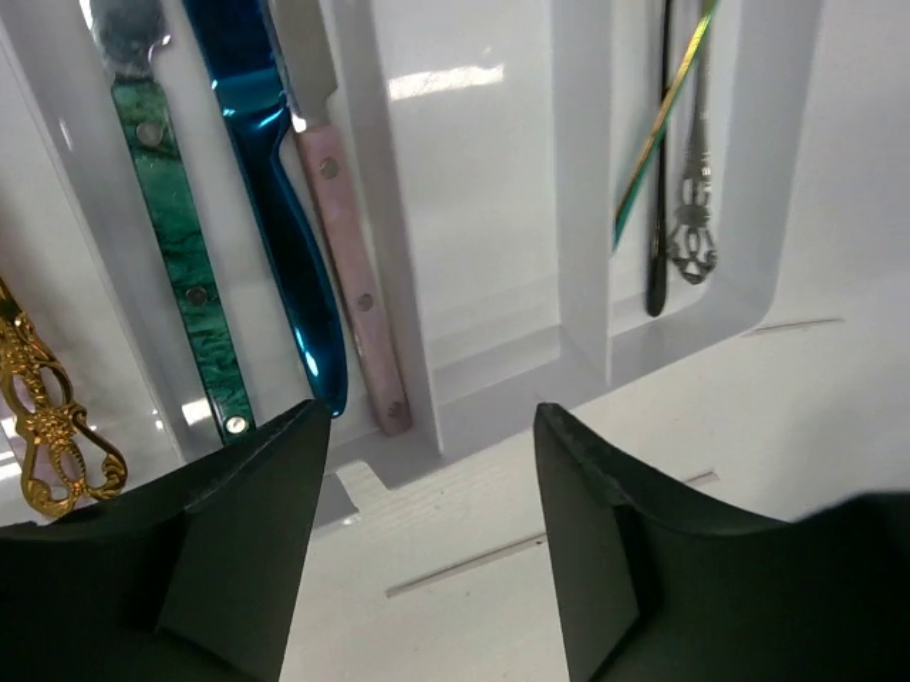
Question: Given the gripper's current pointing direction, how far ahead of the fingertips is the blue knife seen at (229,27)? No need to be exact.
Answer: 8 cm

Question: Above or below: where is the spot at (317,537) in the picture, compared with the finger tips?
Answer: below

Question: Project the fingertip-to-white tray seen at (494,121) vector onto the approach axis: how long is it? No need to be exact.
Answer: 11 cm

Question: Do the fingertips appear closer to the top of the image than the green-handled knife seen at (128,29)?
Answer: no

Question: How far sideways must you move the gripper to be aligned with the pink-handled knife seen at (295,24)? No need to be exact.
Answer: left 4 cm

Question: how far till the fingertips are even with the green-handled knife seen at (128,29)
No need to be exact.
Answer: 7 cm

